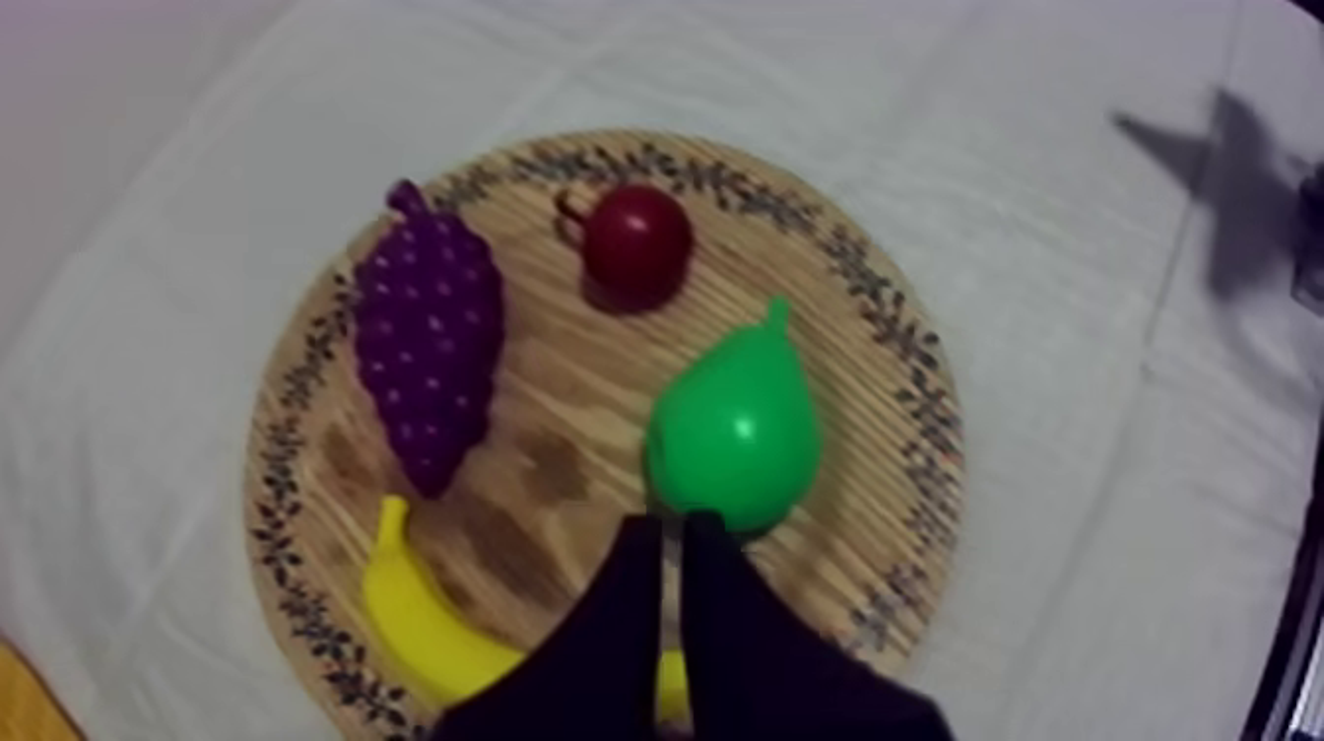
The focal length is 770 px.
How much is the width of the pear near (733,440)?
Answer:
roughly 6.5 cm
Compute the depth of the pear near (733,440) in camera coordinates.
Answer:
roughly 26.7 cm
